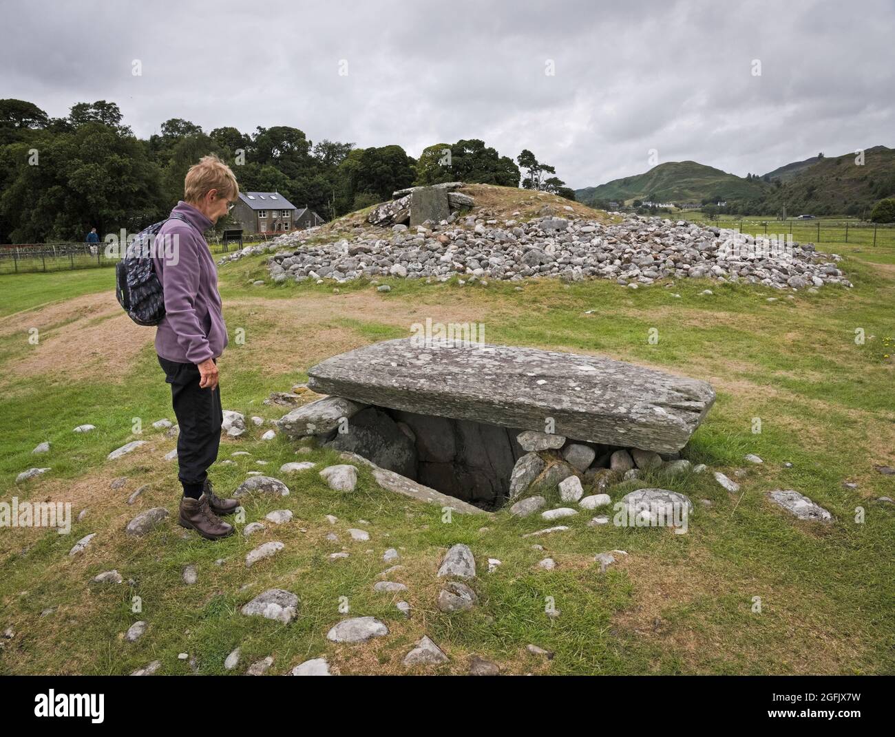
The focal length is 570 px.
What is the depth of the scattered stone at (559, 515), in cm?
544.9
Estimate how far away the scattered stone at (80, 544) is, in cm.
487.9
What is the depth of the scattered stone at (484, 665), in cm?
332.0
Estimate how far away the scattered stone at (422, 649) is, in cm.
337.1
